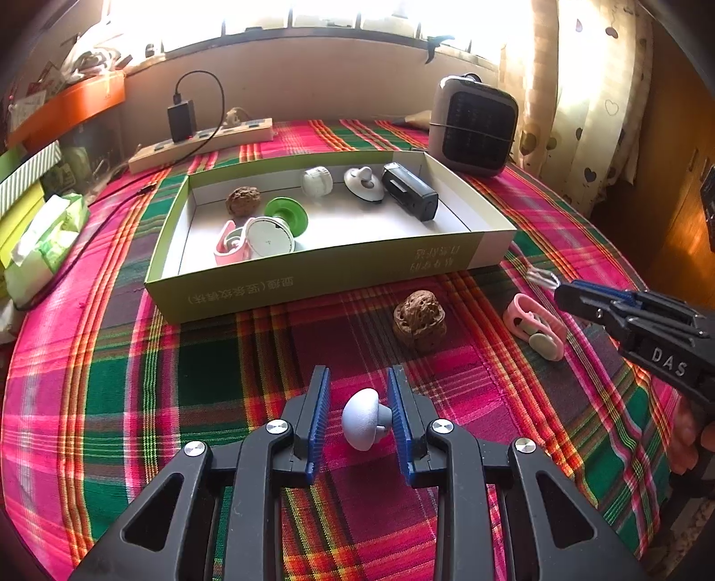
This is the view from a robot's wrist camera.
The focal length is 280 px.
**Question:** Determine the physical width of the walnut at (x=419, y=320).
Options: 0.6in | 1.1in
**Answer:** 1.1in

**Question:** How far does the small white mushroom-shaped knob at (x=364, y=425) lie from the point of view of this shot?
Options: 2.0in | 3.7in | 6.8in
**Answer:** 3.7in

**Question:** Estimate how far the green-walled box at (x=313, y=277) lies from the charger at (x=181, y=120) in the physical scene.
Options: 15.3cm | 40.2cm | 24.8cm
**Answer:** 40.2cm

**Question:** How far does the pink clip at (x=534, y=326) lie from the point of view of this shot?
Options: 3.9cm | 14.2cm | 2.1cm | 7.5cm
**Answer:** 14.2cm

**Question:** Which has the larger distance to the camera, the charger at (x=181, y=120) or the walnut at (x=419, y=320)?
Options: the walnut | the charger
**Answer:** the charger

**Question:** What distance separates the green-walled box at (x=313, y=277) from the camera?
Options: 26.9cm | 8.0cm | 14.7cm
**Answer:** 14.7cm

